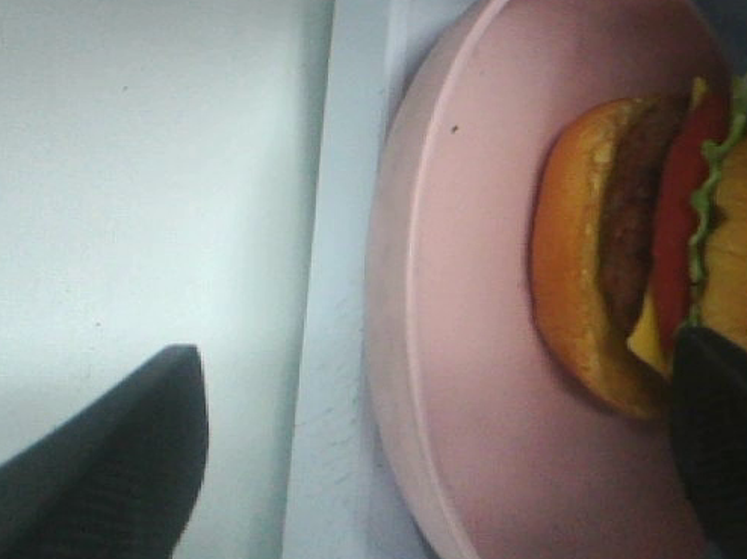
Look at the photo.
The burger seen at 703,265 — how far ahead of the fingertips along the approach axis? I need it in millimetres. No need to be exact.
82 millimeters.

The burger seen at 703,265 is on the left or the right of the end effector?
Right.

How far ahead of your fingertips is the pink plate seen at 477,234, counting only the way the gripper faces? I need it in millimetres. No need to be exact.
111 millimeters.

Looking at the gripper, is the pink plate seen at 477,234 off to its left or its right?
Right.

